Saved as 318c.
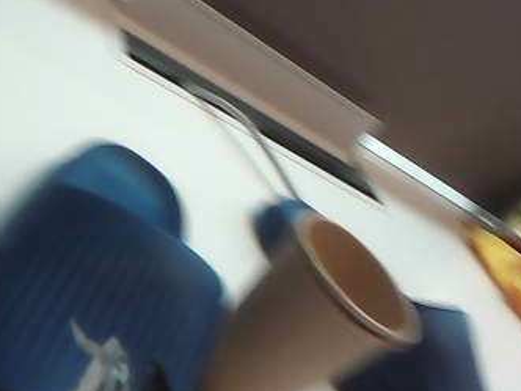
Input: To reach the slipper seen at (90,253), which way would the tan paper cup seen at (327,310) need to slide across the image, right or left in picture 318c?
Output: left
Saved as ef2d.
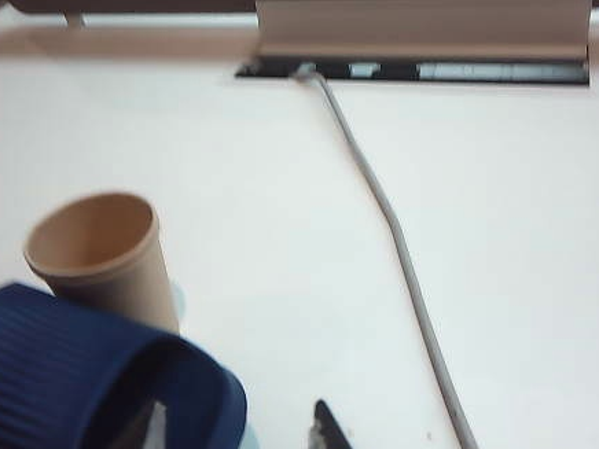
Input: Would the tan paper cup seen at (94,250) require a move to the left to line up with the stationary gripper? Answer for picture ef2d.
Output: no
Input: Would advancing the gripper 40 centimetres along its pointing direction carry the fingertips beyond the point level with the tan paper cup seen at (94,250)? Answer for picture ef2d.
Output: yes
